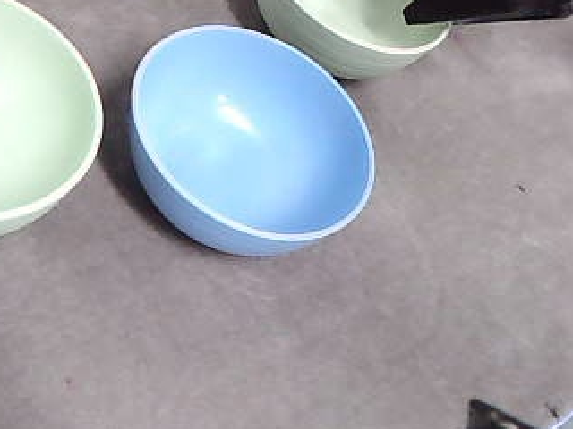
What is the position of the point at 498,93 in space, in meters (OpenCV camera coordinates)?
(0.155, -0.088, 0.633)

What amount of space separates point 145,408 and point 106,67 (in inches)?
8.38

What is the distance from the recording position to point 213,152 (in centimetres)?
46.6

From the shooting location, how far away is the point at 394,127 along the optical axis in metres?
0.562

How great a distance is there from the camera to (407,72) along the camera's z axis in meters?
0.599

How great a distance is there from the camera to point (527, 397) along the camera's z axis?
483mm

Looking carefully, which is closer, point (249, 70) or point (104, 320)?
point (104, 320)

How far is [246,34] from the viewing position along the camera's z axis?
45.8 cm

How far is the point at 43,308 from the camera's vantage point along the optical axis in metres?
0.378

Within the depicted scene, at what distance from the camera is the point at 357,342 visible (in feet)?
1.481

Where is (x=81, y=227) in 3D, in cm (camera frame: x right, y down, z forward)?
(-10.6, 0.7, 41.3)

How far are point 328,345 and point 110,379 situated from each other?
0.414 ft

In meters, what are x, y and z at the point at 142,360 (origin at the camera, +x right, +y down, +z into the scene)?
(-0.070, 0.071, 0.386)

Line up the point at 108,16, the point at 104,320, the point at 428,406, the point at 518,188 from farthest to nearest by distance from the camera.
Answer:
1. the point at 518,188
2. the point at 108,16
3. the point at 428,406
4. the point at 104,320

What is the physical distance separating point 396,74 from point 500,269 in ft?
0.516

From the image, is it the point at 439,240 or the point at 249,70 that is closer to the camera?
the point at 249,70

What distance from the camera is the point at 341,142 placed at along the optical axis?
460 millimetres

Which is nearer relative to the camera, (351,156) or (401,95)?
(351,156)

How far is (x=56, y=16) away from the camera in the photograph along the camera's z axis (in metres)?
0.483

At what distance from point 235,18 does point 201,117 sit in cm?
11.4

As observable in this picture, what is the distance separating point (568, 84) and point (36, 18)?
0.441 meters

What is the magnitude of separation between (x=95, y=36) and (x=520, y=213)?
301mm

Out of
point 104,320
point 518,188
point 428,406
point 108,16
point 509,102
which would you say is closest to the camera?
point 104,320
